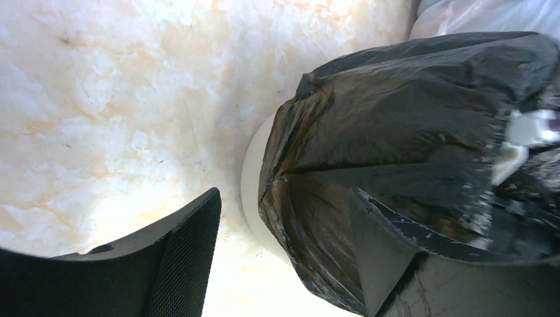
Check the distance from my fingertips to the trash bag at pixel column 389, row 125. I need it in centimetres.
My estimate: 7.3 cm.
